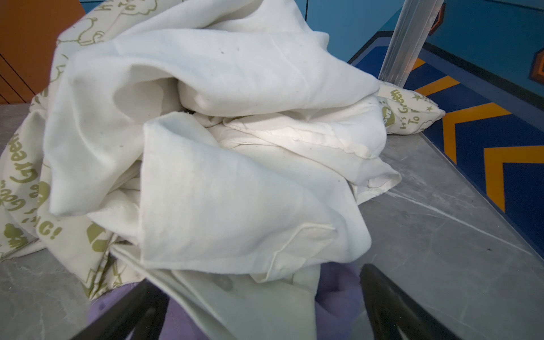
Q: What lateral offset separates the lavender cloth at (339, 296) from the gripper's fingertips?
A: Right 4.8 cm
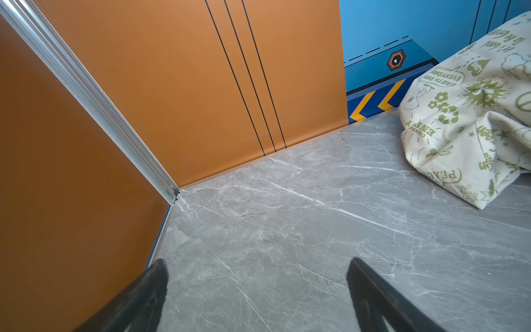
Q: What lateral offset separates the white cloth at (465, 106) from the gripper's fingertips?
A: Right 34.1 cm
